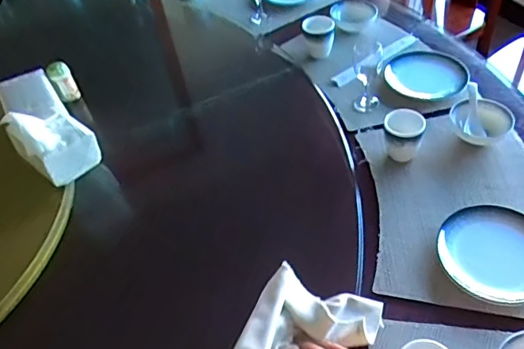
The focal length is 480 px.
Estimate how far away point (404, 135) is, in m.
0.822
